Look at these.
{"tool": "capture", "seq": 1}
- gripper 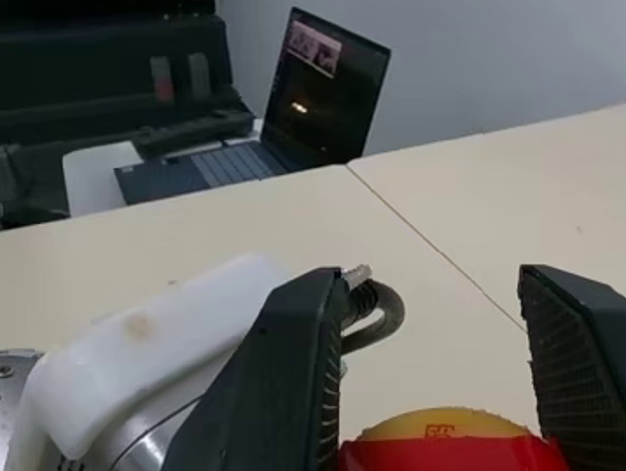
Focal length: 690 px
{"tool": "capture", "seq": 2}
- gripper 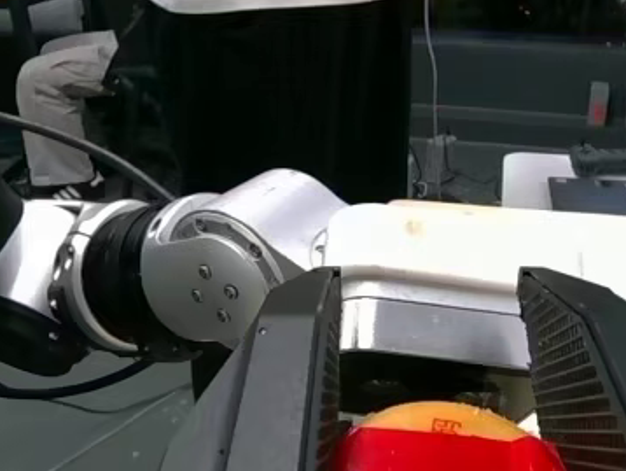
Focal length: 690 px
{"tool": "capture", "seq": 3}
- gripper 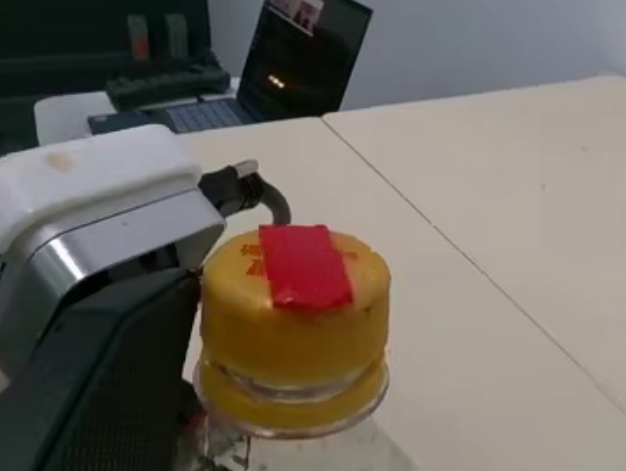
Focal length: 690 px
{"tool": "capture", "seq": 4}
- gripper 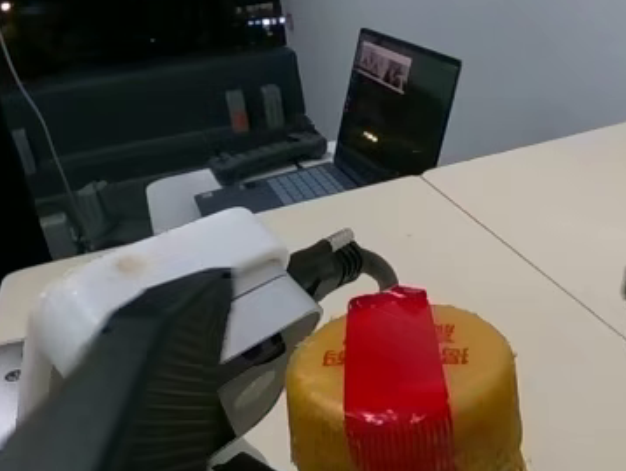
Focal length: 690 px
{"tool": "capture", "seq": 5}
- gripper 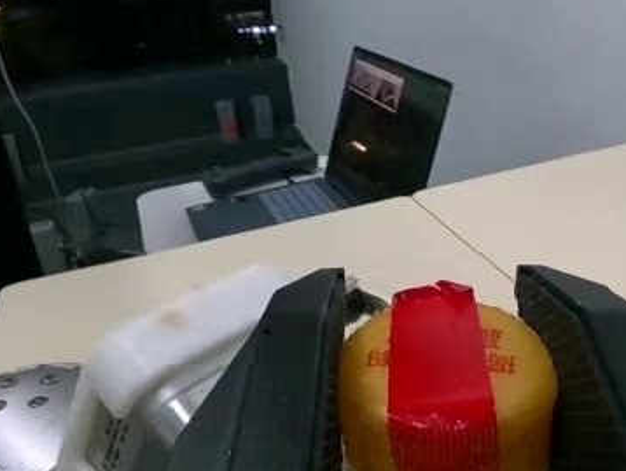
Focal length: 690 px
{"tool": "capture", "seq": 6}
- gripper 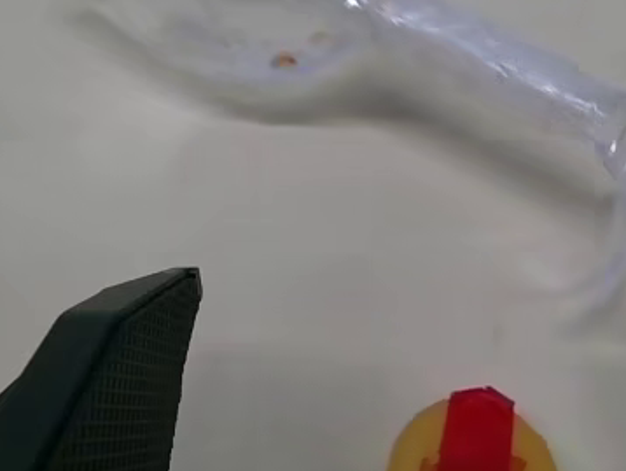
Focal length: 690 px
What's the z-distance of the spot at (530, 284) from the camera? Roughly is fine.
About 6in.
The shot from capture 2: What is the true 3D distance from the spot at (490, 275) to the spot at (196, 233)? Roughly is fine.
approx 5in
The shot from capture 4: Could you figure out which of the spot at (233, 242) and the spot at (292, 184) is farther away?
I'd go with the spot at (292, 184).
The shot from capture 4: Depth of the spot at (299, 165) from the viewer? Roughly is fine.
About 40in.
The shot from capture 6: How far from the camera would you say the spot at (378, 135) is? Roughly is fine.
6in.
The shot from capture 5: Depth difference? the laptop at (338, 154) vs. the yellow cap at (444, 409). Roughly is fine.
Just about 37in.
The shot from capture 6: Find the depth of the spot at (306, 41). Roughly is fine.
Around 7in.
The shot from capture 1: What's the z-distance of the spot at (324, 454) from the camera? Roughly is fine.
I'd say 3in.
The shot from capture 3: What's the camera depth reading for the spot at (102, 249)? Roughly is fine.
It's 5in away.
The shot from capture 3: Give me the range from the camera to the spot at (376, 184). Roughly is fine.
The spot at (376, 184) sits about 22in away.
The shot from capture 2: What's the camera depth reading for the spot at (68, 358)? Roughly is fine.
Looks like 11in.
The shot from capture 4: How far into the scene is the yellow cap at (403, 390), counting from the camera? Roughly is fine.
The depth is 3in.
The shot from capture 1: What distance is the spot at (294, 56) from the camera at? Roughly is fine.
Maybe 37in.
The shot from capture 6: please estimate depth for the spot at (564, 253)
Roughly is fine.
Close to 6in.
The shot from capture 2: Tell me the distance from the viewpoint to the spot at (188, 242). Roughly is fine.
The camera is 9in from the spot at (188, 242).
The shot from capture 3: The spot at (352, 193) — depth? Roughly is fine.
Estimated at 21in.
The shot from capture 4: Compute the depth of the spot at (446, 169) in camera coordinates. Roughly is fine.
Close to 26in.
